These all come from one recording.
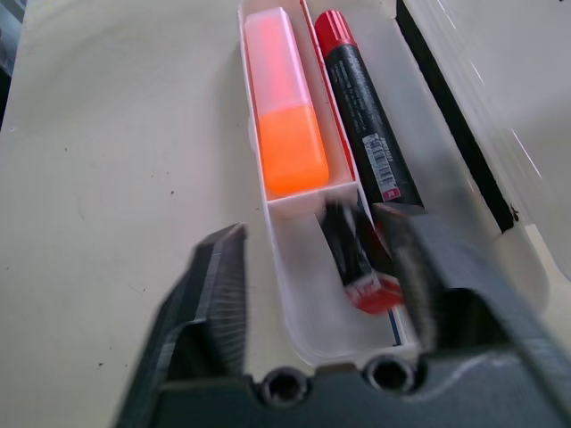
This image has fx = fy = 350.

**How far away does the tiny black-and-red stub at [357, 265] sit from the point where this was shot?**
Roughly 122 millimeters.

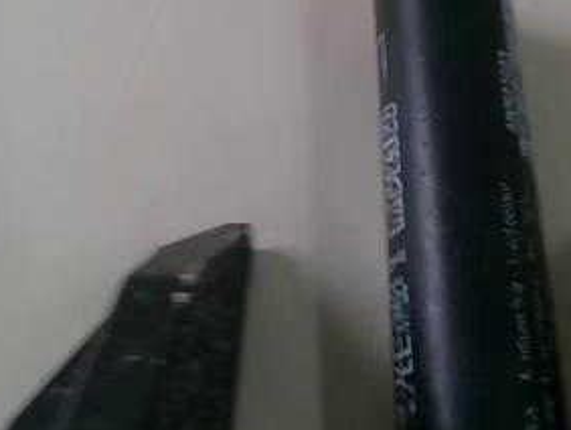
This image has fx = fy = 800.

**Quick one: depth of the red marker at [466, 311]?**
I'd estimate 84 millimeters.

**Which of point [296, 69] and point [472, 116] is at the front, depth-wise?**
Point [472, 116] is nearer the lens.

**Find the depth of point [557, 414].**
It's about 78 millimeters away.

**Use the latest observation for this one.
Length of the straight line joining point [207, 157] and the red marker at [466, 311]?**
roughly 44 millimeters

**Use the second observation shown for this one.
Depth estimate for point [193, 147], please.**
Somewhere near 111 millimeters.

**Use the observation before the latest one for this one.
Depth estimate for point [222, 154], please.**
172 millimeters, roughly.

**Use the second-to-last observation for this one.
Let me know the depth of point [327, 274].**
Roughly 136 millimeters from the viewpoint.

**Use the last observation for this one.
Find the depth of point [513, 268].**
Roughly 86 millimeters.

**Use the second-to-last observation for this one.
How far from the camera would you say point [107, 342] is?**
Depth: 139 millimeters.

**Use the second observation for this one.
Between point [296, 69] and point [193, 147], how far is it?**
I'd say 19 millimeters.

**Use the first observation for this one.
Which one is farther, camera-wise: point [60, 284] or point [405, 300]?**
Point [60, 284] is further.

